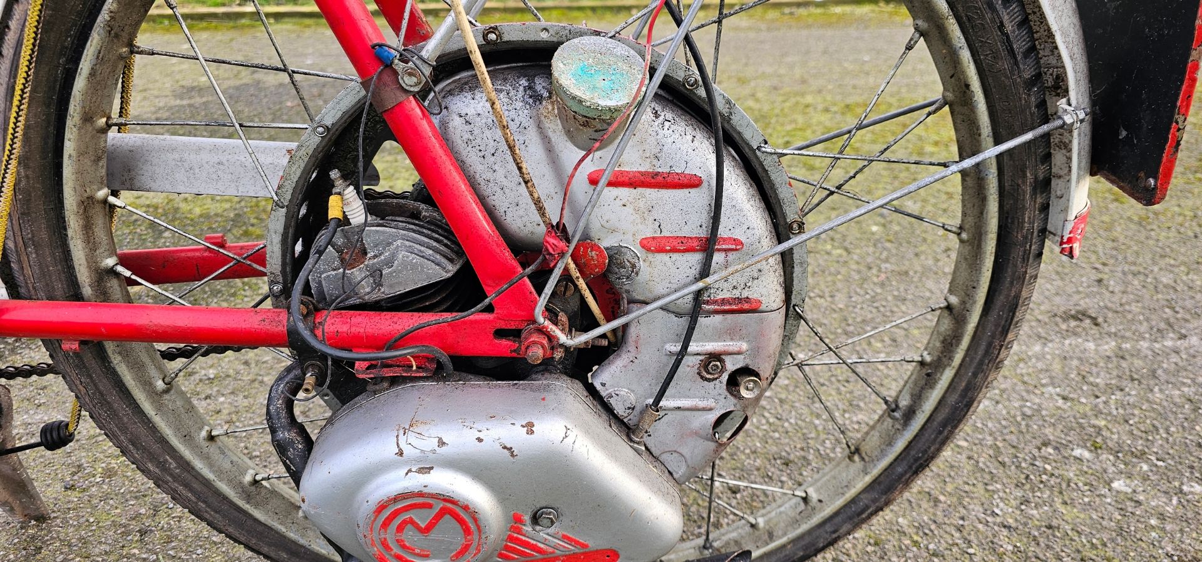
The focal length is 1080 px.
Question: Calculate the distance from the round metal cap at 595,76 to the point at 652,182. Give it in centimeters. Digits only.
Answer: 8.2

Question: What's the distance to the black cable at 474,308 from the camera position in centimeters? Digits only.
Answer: 67.9

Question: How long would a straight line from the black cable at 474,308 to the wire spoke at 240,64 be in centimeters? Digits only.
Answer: 27.1

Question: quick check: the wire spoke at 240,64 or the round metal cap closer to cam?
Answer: round metal cap

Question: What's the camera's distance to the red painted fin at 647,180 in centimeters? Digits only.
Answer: 67.8

